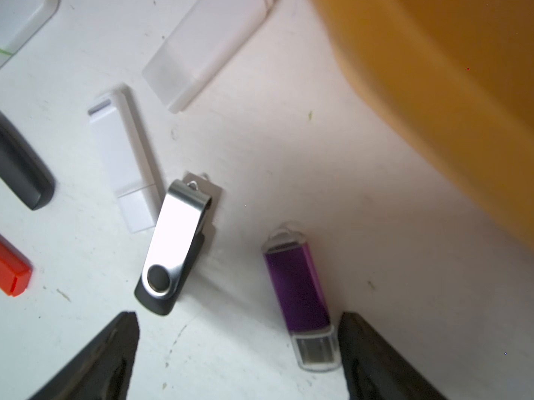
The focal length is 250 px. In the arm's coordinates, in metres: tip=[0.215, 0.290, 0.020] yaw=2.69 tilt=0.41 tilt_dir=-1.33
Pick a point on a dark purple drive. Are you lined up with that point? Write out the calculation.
Dark purple drive: pixel (295, 286)
Going straight down, the gripper lands at: (240, 305)
Offset right in the picture ≈ 0.023 m
Offset up in the picture ≈ 0.015 m
Picture right, in the arm's axes = (cos(yaw), sin(yaw)) = (cos(2.69), sin(2.69)) = (-0.900, 0.436)
Picture up, in the arm's axes = (-sin(yaw), cos(yaw)) = (-0.436, -0.900)
Move = offset right * picture right + offset up * picture up = 0.023 * (-0.900, 0.436) + 0.015 * (-0.436, -0.900) = (-0.027, -0.003) m
Goal = tip + move = (0.215, 0.290) + (-0.027, -0.003) = (0.188, 0.287) m
Length of the move = sqrt((-0.027)^2 + (-0.003)^2) = 0.027 m
Lined up (within 0.02 m)? 0.027 >= 0.02, so no
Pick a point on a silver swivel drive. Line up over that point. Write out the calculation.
Silver swivel drive: pixel (179, 231)
Going straight down, the gripper lands at: (240, 305)
Offset right in the picture ≈ -0.023 m
Offset up in the picture ≈ 0.031 m
Picture right, in the arm's axes = (cos(yaw), sin(yaw)) = (cos(2.69), sin(2.69)) = (-0.900, 0.436)
Picture up, in the arm's axes = (-sin(yaw), cos(yaw)) = (-0.436, -0.900)
Move = offset right * picture right + offset up * picture up = -0.023 * (-0.900, 0.436) + 0.031 * (-0.436, -0.900) = (0.007, -0.038) m
Goal = tip + move = (0.215, 0.290) + (0.007, -0.038) = (0.222, 0.252) m
Length of the move = sqrt(0.007^2 + (-0.038)^2) = 0.039 m
Lined up already (within 0.02 m)? 0.039 >= 0.02, so no
